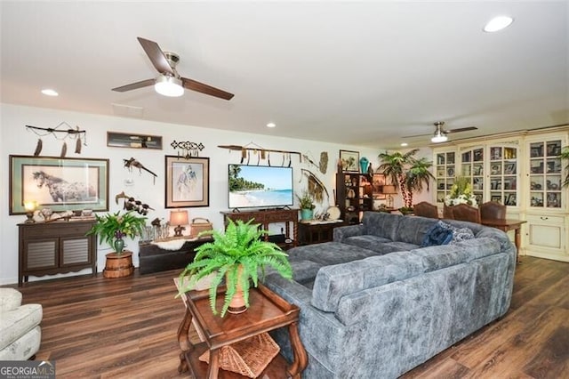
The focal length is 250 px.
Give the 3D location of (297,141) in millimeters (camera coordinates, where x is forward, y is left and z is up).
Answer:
(5941, -304, 1141)

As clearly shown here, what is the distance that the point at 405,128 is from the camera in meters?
4.82

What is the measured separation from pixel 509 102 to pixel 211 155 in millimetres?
4684

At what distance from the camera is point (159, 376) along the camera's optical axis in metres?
1.83

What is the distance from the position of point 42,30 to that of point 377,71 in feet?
8.90

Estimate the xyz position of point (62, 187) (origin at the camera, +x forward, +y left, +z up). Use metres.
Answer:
(3.80, 3.34, 0.03)

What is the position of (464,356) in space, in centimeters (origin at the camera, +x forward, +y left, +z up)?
(205, -146, -135)

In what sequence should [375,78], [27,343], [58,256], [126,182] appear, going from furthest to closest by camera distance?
1. [126,182]
2. [58,256]
3. [375,78]
4. [27,343]

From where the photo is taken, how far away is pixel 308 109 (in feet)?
12.0

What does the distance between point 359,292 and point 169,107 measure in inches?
135

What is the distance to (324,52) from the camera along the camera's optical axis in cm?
209

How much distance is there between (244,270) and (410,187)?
21.6 feet

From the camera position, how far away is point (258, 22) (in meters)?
1.72

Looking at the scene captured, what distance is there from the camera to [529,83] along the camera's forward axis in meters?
2.69

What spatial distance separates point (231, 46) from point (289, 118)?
2205mm

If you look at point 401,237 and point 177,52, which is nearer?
point 177,52

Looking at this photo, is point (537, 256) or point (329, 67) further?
point (537, 256)

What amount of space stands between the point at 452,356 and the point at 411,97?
2746mm

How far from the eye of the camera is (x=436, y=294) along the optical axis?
1.88m

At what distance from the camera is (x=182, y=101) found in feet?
11.0

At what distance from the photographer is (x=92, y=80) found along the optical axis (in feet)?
8.65

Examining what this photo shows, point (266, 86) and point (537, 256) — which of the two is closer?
point (266, 86)

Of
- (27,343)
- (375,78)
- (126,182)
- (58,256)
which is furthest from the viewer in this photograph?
(126,182)
